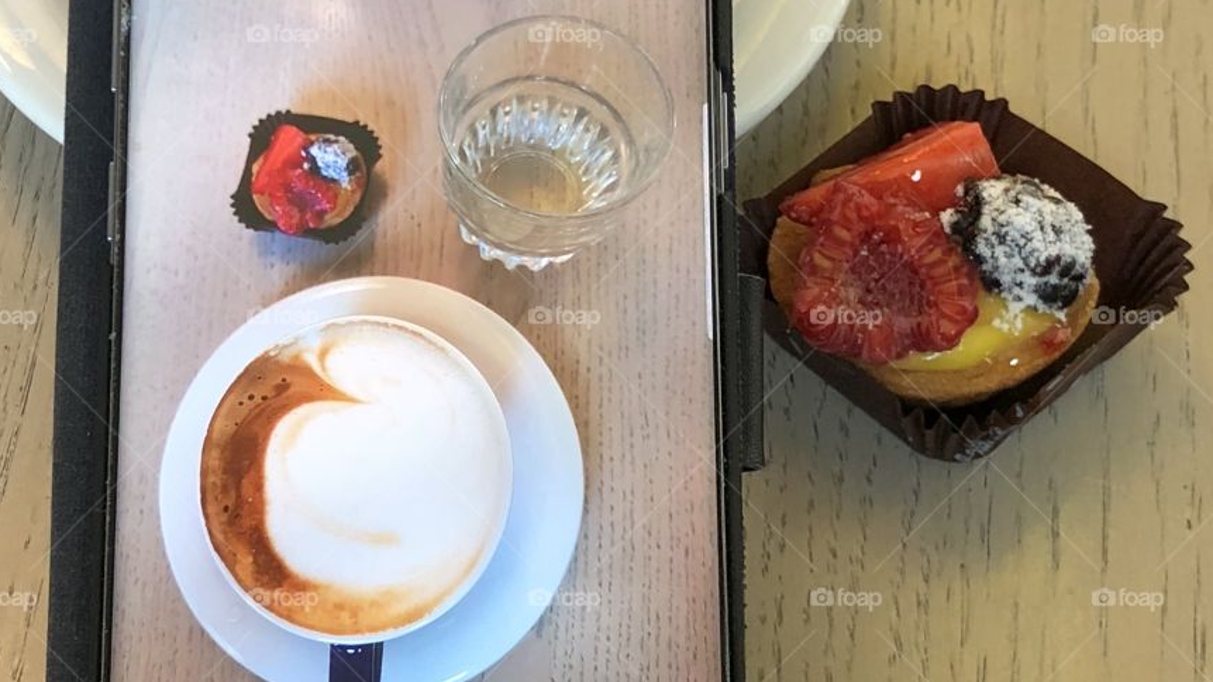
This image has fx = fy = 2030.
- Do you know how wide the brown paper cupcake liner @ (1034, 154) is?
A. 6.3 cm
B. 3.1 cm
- A. 6.3 cm
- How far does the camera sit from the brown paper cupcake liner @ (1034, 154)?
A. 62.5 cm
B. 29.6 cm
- B. 29.6 cm
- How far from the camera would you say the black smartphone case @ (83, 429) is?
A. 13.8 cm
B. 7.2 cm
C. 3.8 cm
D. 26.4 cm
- D. 26.4 cm
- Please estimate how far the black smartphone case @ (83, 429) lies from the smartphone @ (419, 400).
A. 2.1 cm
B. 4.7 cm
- B. 4.7 cm
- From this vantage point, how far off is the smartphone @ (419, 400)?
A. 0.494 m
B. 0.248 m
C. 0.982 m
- B. 0.248 m
